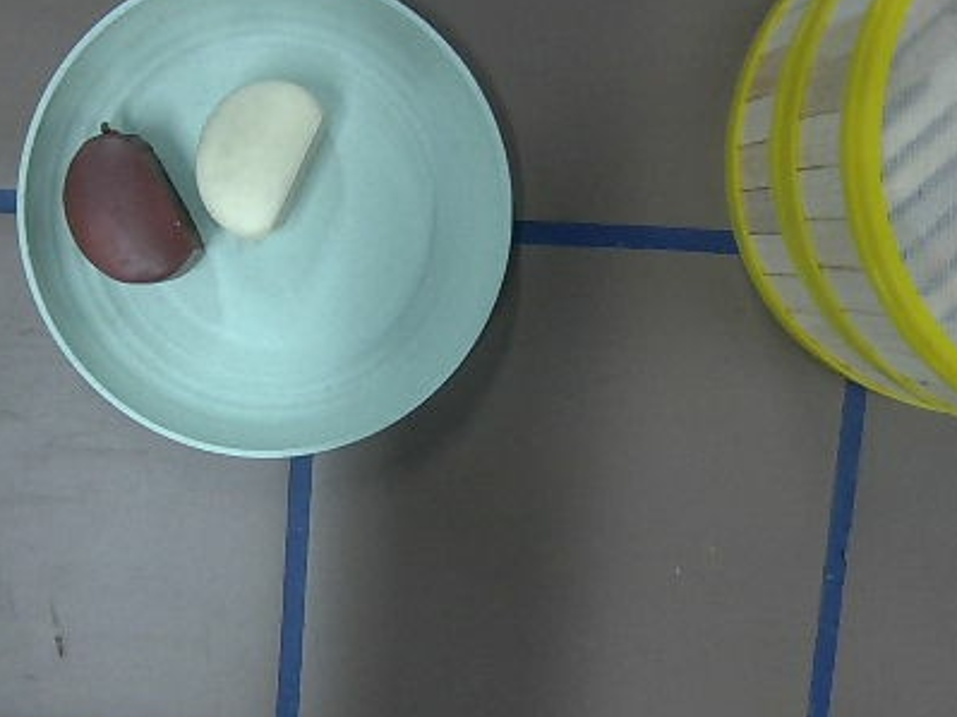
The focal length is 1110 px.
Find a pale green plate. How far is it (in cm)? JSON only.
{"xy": [303, 336], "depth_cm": 47.6}
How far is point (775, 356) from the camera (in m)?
0.483
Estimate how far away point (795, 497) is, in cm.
49.1
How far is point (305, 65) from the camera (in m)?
0.462
